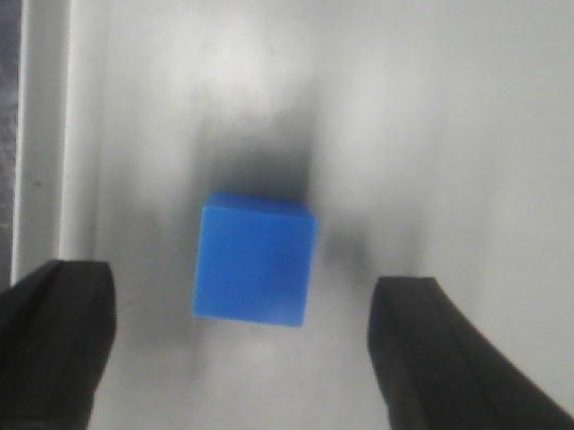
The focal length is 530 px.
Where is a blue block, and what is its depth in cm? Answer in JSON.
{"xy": [257, 260], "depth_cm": 16.6}
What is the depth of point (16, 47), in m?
0.193
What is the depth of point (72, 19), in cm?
18.6
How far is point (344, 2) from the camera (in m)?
0.184
